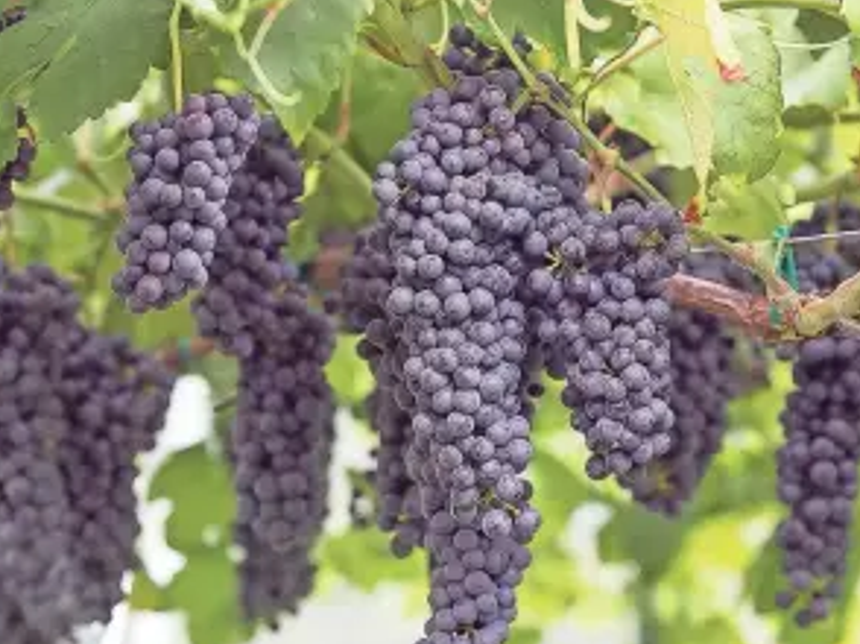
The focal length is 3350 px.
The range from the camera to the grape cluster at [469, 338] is 1.15 m.
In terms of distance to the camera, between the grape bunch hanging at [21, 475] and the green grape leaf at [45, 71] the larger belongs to the grape bunch hanging.
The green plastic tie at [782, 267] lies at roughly 1.41 m from the camera.
